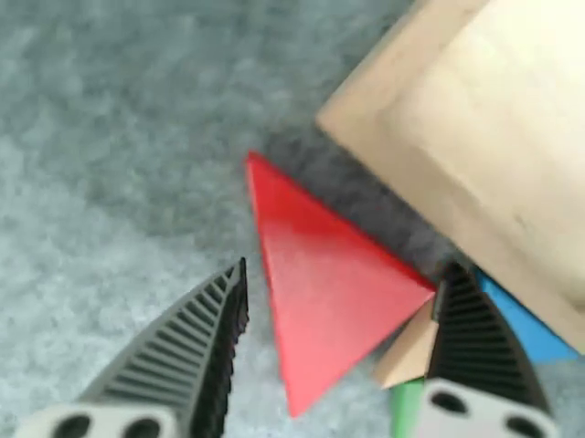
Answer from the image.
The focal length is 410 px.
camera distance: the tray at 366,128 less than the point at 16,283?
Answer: Yes
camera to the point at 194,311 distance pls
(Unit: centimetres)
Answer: 10.2
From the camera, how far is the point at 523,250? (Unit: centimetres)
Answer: 13.7
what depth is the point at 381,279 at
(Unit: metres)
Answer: 0.125
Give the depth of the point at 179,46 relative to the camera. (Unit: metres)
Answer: 0.103
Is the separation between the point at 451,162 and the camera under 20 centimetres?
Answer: Yes
